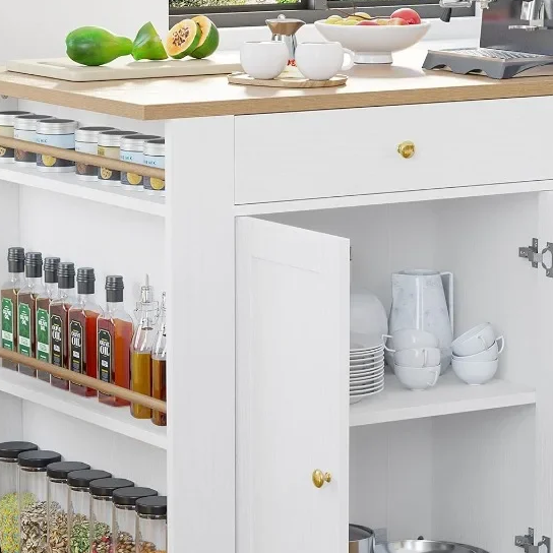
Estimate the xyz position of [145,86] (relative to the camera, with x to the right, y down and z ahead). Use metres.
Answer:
(-0.23, -0.34, 4.59)

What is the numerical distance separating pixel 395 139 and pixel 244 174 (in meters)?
0.34

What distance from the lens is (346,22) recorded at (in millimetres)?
5222

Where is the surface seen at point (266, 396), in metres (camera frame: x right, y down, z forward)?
(-0.02, 0.20, 4.30)

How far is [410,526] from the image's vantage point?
5268 millimetres

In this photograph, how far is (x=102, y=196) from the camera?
4.51 meters

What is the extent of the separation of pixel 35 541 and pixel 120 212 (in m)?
0.71

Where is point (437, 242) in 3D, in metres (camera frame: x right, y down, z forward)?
(0.33, -0.07, 5.16)

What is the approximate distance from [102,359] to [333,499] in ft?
2.51

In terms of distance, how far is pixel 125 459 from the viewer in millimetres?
4943

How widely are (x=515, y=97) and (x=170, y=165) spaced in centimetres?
80

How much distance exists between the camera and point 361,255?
199 inches

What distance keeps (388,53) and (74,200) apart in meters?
0.71

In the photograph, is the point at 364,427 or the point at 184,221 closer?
the point at 184,221

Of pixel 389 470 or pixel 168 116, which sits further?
pixel 389 470

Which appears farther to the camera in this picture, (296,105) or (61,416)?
(61,416)

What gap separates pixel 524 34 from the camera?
502cm

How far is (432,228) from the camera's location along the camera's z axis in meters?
5.15

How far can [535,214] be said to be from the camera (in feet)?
15.8

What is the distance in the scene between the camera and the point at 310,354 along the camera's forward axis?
4111 mm

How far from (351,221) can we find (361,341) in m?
0.28
